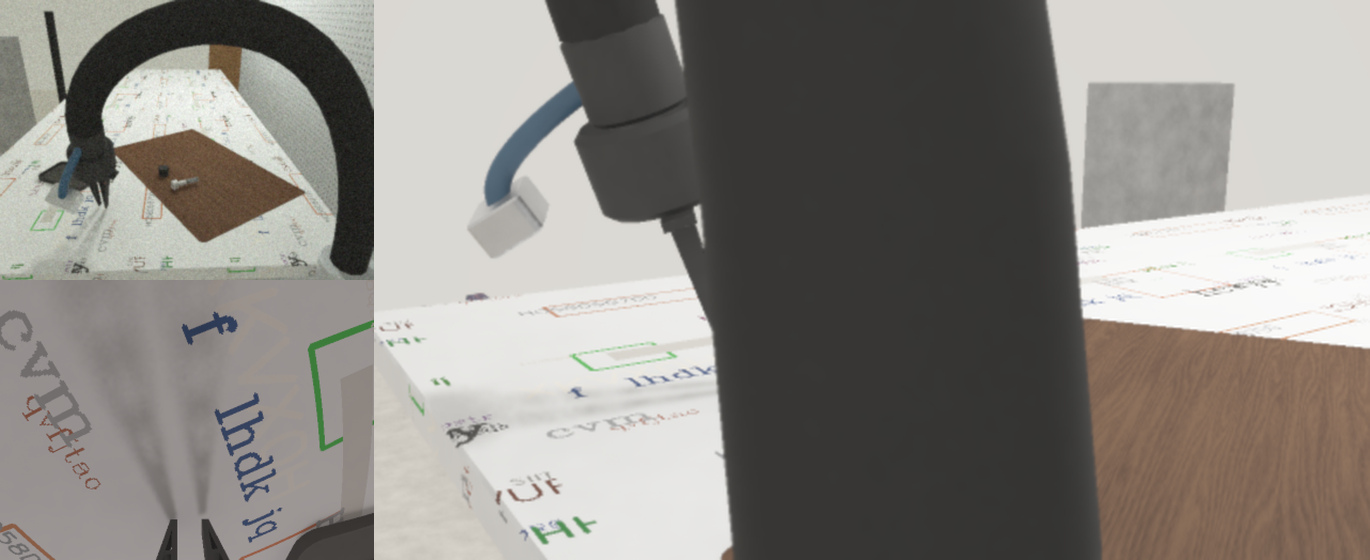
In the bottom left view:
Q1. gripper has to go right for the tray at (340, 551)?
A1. Yes.

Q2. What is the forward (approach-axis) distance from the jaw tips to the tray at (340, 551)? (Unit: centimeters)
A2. For the fingertips to be even with the tray at (340, 551), the arm must advance 4.6 cm.

